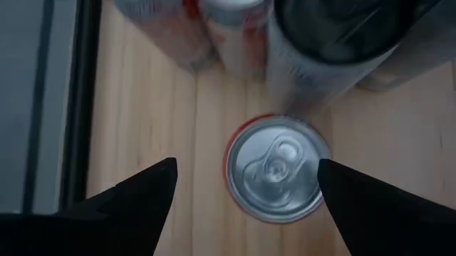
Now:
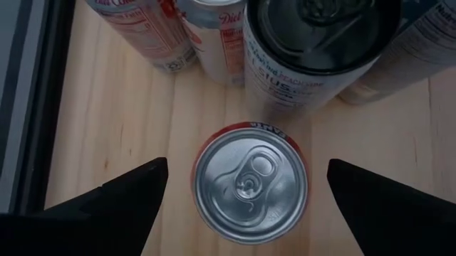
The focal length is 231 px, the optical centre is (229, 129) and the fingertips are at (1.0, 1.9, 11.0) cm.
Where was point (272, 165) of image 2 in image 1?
[296, 151]
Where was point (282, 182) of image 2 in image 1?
[307, 165]
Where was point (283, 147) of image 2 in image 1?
[305, 134]
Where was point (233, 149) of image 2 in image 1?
[260, 138]
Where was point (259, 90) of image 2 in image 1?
[284, 83]
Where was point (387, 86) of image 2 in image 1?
[407, 71]
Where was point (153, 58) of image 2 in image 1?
[177, 59]
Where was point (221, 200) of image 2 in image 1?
[252, 184]
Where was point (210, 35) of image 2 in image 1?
[233, 34]
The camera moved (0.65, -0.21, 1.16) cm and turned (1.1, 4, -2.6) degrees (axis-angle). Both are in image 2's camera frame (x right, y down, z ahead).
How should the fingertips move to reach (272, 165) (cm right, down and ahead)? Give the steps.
Same point in image 1: (296, 151)
Lens distortion: small
Corrected for the turn = (296, 151) rotated by (-1.1, -4, 2.6) degrees = (278, 158)
Parallax in y = 158 - 165 = -7 px, too small to triangulate
Estimated depth ~ 10.8 cm
Right of the camera = (x - centre x) * depth / focal length = (272 - 229) * 10.8 / 231 = 2.0 cm
Down from the camera = (y - centre y) * depth / focal length = (165 - 129) * 10.8 / 231 = 1.7 cm
From the fingertips = (right, down, depth) - fingertips = (2.0, 1.7, 10.8) - (1.0, 1.9, 11.0) = (1.0, -0.2, -0.2) cm
Between the fingers? yes
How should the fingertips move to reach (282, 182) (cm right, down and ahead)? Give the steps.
Same point in image 1: (307, 165)
Lens distortion: small
Corrected for the turn = (307, 165) rotated by (-1.1, -4, 2.6) degrees = (288, 172)
Parallax in y = 172 - 182 = -10 px
Pixels from centre = 172 - 129 = 43 px
Depth = (focal length * move down - pixels from centre * move ahead) / parallax = (231 * (-0.21) - 43 * 1.16) / (-10) = (-48.51 - 49.88) / (-10) = -98.39 / (-10) = 9.8 cm
Right of the camera = (x - centre x) * depth / focal length = (282 - 229) * 9.8 / 231 = 2.2 cm
Down from the camera = (y - centre y) * depth / focal length = (182 - 129) * 9.8 / 231 = 2.2 cm
From the fingertips = (right, down, depth) - fingertips = (2.2, 2.2, 9.8) - (1.0, 1.9, 11.0) = (1.2, 0.3, -1.2) cm
Between the fingers? yes
